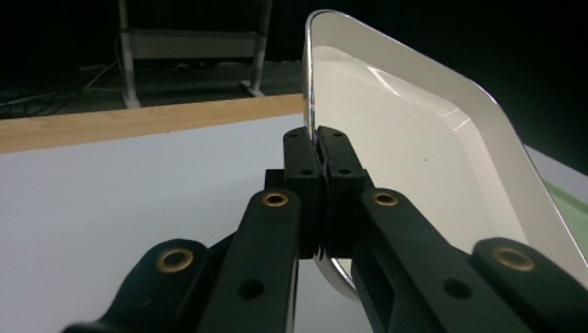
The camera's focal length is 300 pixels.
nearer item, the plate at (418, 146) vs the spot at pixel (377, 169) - The spot at pixel (377, 169)
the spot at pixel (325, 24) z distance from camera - 21.3 cm
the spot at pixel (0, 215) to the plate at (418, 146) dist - 32.1 cm
